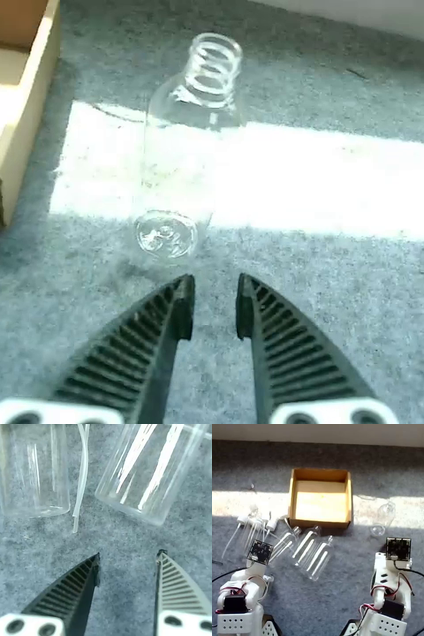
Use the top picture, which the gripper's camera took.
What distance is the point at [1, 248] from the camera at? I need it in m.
0.193 metres
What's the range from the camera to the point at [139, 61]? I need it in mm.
299 millimetres
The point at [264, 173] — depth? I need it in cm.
26.3 centimetres
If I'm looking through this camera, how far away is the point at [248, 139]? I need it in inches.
11.0 inches
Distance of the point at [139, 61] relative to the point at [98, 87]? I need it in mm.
44 millimetres
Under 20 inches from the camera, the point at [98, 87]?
yes
